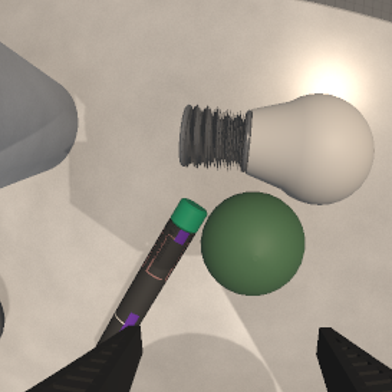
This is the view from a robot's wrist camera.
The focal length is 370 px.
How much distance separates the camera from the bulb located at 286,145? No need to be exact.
13 centimetres
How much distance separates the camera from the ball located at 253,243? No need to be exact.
13 centimetres
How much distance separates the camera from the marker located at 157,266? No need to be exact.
16 centimetres
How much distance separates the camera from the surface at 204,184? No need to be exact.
17 centimetres
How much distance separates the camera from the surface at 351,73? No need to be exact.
16 centimetres
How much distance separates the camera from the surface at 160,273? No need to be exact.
16 centimetres
